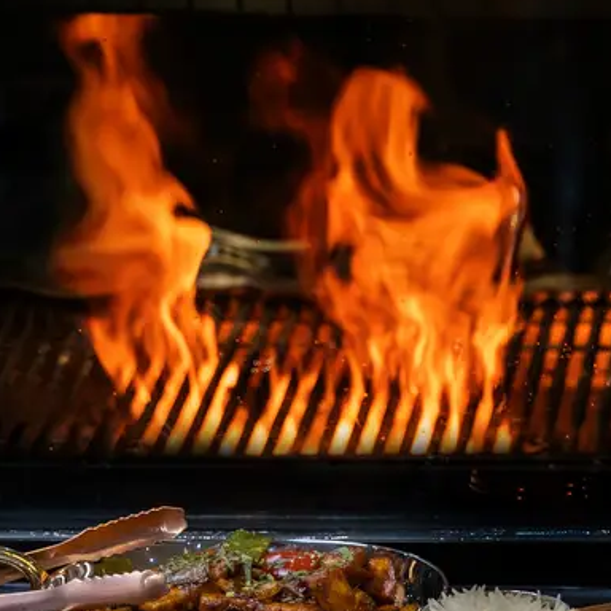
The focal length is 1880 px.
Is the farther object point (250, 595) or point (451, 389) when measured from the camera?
point (451, 389)

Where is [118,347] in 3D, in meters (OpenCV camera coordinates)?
(-0.41, 0.09, 4.13)

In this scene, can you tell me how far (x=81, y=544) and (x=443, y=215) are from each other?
127 centimetres

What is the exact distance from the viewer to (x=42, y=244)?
13.4 feet

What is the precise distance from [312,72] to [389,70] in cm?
16

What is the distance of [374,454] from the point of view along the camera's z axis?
3901mm

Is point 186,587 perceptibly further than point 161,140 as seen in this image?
No

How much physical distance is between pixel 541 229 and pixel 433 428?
0.48 m

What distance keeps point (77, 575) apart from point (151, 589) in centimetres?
29

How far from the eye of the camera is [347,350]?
162 inches

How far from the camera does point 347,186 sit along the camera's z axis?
13.3 ft

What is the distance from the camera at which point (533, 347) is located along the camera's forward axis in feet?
13.3

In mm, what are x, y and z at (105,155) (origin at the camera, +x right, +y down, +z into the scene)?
(-429, -323, 4063)

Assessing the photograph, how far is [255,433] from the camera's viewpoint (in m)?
4.01

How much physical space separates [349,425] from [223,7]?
918mm

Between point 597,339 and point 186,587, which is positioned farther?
point 597,339

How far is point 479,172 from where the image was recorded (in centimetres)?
401

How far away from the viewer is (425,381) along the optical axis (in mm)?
4075

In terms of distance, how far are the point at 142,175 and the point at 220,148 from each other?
0.59 ft

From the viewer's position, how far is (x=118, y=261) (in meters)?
4.10

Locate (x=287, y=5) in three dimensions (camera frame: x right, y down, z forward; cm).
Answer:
(-4, -60, 380)
